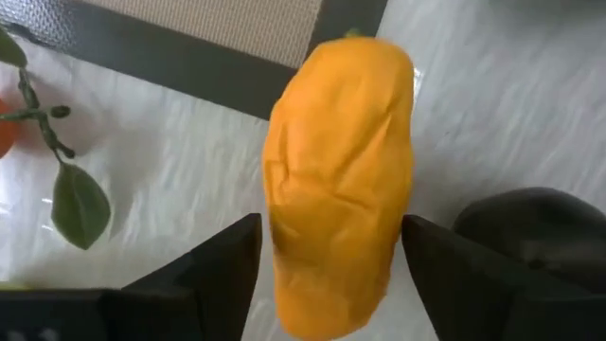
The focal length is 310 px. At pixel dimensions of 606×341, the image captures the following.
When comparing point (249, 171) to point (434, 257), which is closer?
point (434, 257)

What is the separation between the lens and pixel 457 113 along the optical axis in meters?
0.14

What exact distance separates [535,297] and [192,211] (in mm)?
149

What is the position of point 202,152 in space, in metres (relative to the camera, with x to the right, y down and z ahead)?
(-0.052, -0.010, 0.155)

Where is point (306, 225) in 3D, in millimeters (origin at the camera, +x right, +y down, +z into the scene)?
(0, 16, 92)

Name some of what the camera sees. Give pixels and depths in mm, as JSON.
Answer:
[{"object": "orange mango", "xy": [342, 180], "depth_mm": 88}, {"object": "dark mat", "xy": [189, 65], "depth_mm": 145}]

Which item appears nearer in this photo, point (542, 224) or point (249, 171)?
point (542, 224)

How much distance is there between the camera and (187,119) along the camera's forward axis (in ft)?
0.50

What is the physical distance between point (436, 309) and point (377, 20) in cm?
11.4

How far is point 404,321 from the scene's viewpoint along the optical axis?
164mm

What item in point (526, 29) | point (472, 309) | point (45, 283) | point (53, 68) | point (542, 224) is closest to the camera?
point (472, 309)

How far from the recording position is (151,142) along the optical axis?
6.17 inches

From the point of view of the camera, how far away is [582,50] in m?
0.13

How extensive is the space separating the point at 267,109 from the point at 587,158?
146 mm

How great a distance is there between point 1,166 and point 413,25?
0.23 m

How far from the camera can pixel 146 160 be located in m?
0.16

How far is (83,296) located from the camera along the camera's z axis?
3.6cm

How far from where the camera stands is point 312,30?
0.14 m
